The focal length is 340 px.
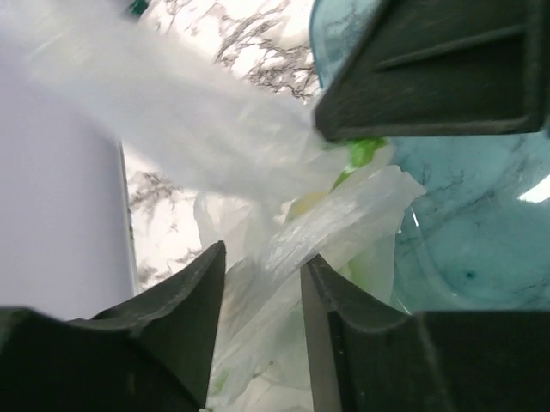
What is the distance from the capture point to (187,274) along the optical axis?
105 millimetres

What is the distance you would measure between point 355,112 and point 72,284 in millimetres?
489

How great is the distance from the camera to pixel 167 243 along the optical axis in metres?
0.479

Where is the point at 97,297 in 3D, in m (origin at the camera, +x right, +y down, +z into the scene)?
(-0.265, 0.129, 0.491)

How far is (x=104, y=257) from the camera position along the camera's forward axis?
525 mm

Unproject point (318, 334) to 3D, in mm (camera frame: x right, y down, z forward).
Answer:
(10, 31, 83)

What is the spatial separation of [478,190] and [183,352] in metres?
0.299

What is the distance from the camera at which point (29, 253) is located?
0.439 metres

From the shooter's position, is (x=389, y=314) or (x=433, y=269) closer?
(x=389, y=314)

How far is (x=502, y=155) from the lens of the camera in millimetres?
290

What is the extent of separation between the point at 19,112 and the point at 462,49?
610mm

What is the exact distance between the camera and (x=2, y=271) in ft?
1.332

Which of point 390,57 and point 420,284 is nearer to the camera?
point 390,57

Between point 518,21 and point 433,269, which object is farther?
point 433,269

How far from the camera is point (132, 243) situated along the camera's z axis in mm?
520

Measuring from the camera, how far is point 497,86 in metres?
0.094

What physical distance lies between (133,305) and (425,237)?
28.7 centimetres

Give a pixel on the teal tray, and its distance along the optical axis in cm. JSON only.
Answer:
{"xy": [468, 232], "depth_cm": 29.5}
